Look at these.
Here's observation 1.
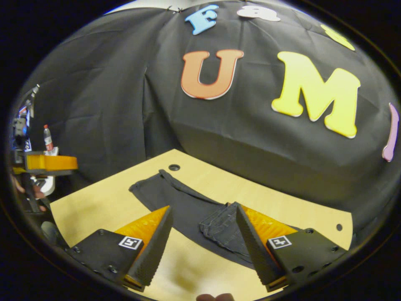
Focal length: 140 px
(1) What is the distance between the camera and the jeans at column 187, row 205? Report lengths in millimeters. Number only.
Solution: 396
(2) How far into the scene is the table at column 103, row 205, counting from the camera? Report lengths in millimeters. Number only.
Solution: 324
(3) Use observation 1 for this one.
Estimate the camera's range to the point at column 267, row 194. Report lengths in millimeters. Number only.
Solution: 485
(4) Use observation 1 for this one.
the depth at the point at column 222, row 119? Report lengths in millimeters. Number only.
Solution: 547
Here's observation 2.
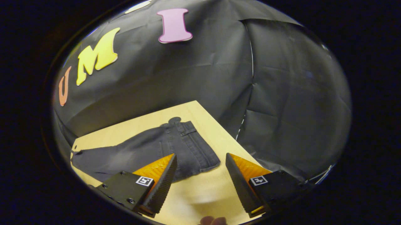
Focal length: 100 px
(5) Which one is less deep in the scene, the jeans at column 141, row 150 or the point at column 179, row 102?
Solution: jeans at column 141, row 150
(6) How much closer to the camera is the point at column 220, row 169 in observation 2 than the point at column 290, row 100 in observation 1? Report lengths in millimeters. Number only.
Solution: 199
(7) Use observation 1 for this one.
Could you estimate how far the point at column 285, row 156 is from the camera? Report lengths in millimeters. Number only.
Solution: 442
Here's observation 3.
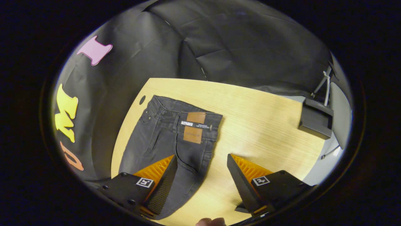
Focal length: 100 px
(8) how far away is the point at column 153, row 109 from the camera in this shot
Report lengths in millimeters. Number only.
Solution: 295
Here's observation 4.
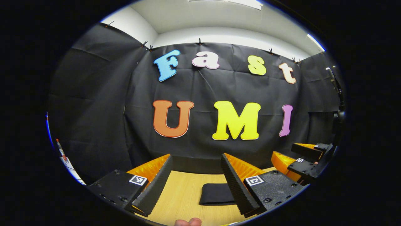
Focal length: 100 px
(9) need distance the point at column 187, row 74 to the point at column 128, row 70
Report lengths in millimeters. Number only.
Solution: 510
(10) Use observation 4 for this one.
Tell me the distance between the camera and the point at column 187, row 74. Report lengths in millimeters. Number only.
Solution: 654
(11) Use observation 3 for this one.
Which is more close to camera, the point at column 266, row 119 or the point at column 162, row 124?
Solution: point at column 266, row 119
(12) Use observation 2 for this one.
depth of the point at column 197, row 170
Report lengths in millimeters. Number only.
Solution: 168
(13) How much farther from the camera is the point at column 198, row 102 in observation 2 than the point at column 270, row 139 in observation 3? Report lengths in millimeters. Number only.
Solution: 415
